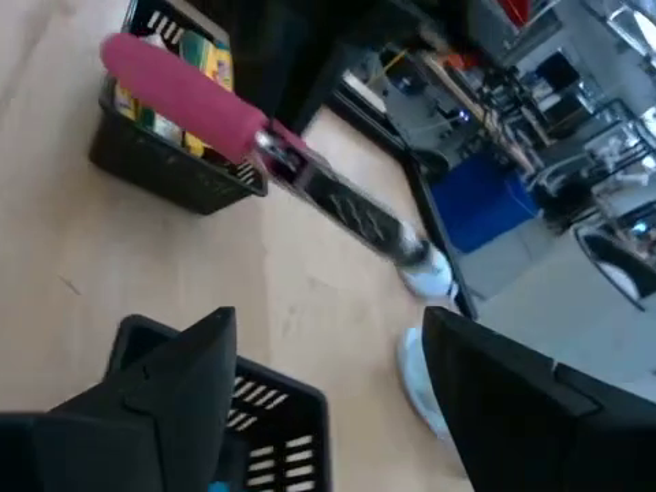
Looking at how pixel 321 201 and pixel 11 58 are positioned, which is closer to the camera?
pixel 321 201

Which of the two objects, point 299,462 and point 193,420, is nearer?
point 193,420

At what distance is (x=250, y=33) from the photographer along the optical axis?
158mm

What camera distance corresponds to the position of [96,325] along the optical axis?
20.9 cm

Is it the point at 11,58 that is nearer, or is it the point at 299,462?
the point at 299,462

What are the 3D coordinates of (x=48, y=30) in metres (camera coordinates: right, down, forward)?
(-0.190, -0.146, 0.281)

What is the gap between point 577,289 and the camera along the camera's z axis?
1.003 feet

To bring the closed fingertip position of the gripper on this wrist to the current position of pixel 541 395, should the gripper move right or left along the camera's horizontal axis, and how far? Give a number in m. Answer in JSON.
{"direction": "right", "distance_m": 0.031}

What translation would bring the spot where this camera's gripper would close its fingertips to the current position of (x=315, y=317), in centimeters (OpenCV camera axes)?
(-1.1, 3.7, 23.6)

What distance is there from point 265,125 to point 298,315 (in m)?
0.22

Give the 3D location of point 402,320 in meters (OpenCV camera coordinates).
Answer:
(0.073, 0.075, 0.453)

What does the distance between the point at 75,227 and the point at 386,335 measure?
11.07 inches

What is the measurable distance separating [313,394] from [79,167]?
0.607ft

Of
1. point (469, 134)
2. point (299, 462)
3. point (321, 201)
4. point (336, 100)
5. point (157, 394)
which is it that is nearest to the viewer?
point (157, 394)

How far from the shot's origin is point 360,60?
178mm

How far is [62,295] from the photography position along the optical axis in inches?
7.97

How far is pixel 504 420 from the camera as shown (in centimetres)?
7.6

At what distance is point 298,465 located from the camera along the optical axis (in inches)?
7.91

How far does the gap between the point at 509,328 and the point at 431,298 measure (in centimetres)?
17.7

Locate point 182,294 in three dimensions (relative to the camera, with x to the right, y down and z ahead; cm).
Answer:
(-8.8, 2.9, 25.9)

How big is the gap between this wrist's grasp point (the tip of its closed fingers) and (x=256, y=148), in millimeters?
57

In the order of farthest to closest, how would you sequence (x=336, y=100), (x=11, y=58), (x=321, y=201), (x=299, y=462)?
(x=336, y=100) > (x=11, y=58) > (x=299, y=462) > (x=321, y=201)

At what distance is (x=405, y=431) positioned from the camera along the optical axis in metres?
0.36

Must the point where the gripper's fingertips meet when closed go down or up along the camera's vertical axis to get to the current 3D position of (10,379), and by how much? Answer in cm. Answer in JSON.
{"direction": "down", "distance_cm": 3.6}

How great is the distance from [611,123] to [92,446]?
11.497 feet

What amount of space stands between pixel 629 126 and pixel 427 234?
2.98 m

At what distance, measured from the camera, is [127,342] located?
6.45 inches
